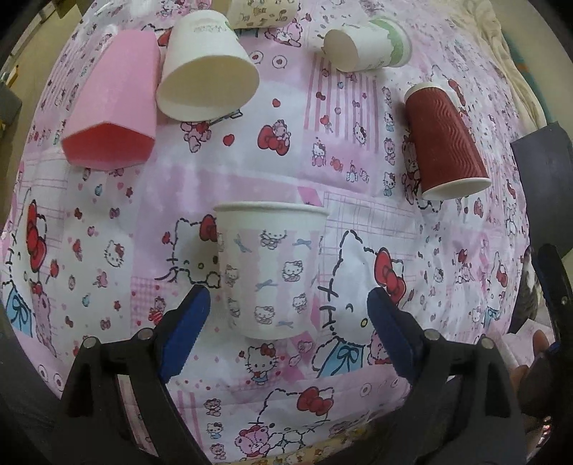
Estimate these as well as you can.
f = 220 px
If you rotated this photo by 180 degrees, would the plain white cup at (207, 72) be the higher of the two, compared with the white Hello Kitty paper cup at (270, 271)?
a. no b. yes
a
Reading the photo row by row from the top, which of the plain white cup at (207, 72) or the white Hello Kitty paper cup at (270, 271) would you reach first?
a. the white Hello Kitty paper cup b. the plain white cup
b
